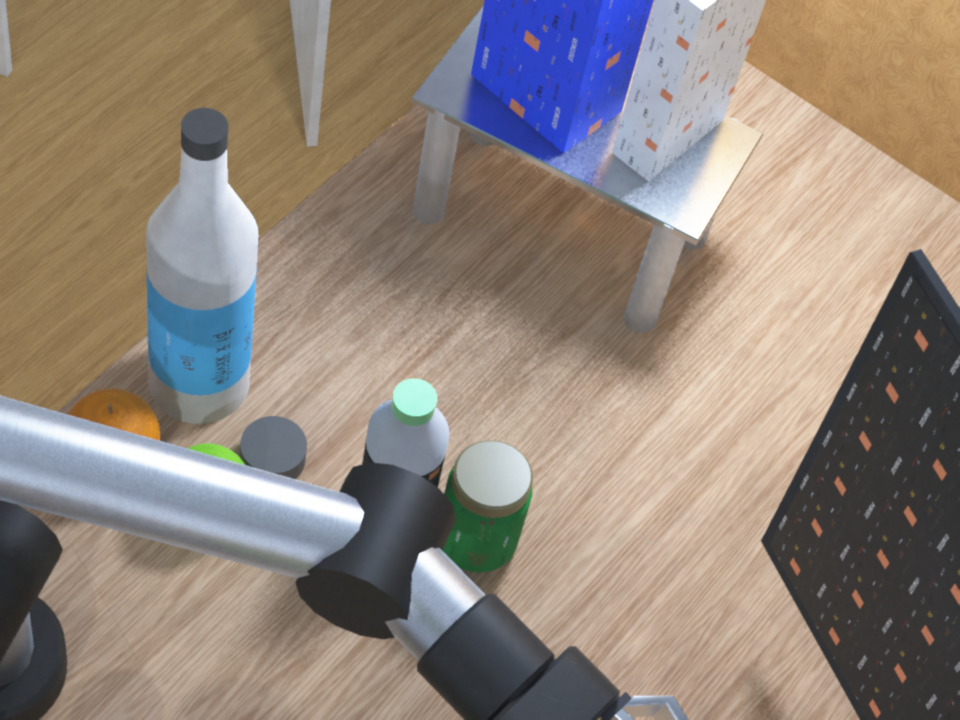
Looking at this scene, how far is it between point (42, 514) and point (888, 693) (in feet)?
1.991

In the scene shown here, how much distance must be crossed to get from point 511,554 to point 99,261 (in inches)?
50.88

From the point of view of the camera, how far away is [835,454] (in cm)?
127.3

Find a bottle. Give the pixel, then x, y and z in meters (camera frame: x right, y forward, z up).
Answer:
[201,282], at (-0.188, 1.349, 0.052)

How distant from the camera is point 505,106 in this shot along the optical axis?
1528mm

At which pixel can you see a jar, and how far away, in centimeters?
(487, 505), 138.2 centimeters

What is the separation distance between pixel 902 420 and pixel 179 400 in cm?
55.5

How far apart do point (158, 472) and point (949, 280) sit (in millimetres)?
761

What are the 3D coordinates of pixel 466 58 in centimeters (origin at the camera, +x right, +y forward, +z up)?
(-1.0, 155.0, 23.3)

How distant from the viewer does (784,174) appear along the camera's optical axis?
1709mm

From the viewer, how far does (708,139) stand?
1.536m

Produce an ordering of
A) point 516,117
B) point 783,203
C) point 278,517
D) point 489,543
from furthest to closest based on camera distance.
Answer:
point 783,203 > point 516,117 > point 489,543 > point 278,517

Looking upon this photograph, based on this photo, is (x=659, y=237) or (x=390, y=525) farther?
(x=659, y=237)

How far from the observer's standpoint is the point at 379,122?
279.9 centimetres

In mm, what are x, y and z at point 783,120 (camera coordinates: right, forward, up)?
(264, 1743, 209)

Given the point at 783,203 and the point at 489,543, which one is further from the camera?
the point at 783,203

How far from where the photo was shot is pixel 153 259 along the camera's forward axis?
135.5 centimetres

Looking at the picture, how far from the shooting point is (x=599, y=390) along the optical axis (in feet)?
5.128

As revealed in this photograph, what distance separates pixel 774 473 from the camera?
60.68 inches
